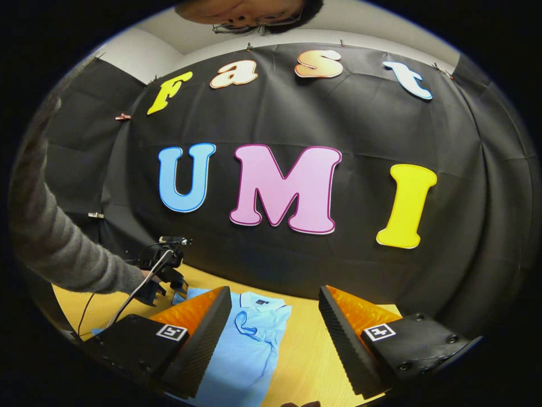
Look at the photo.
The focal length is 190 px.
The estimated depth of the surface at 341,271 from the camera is 0.544m.
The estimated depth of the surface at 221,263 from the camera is 0.715m.
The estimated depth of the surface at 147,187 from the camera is 0.741m.
